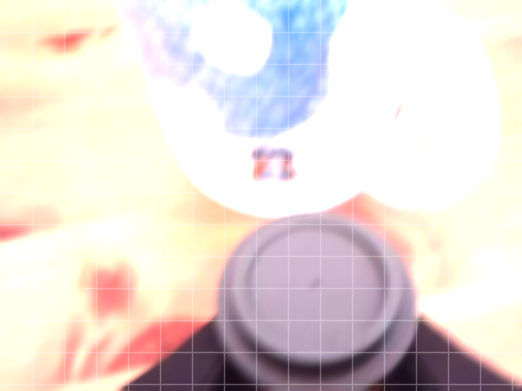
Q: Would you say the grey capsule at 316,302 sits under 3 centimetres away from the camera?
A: no
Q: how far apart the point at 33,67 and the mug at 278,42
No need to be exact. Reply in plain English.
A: Between the point at 33,67 and the mug at 278,42, the distance is 14 centimetres.
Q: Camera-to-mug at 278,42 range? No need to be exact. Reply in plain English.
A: The camera is separated from the mug at 278,42 by 10 centimetres.
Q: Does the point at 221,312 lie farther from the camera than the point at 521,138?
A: no
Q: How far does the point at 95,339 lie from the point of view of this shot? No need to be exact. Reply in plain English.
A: Measured from the camera, the point at 95,339 is 14 centimetres away.
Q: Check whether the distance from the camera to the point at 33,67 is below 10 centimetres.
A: no
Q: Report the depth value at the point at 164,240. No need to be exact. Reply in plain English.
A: From where the picture was taken, the point at 164,240 is about 16 centimetres away.
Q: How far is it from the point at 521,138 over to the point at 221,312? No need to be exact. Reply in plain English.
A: The distance of the point at 521,138 from the point at 221,312 is about 13 centimetres.
